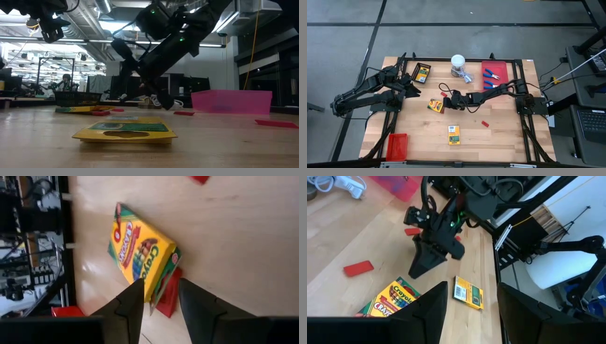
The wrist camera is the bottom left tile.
* **fingertip distance (the small red block @ (169, 298)):** 1.6 in
